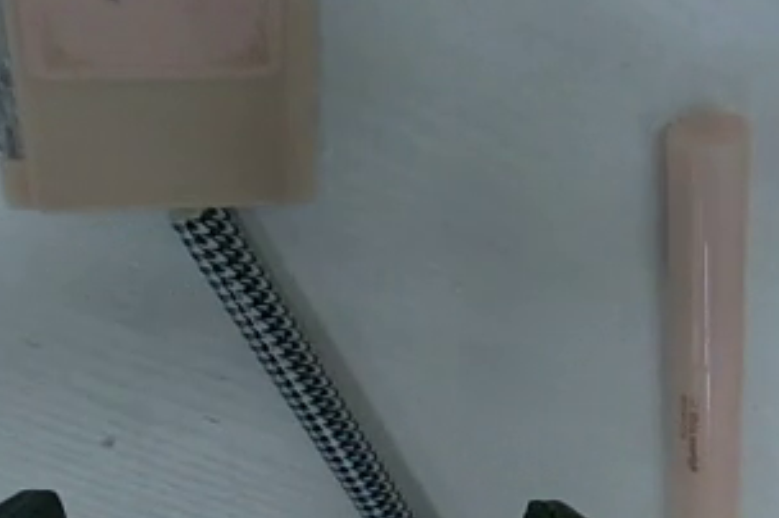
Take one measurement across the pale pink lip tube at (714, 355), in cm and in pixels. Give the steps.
Real size ≈ 1.4 cm
Opposite edges: (667, 355), (741, 355)
Size in the image = 741 − 667 = 74 px
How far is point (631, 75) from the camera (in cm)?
15.6
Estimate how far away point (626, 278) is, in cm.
17.9
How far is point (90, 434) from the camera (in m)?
0.18
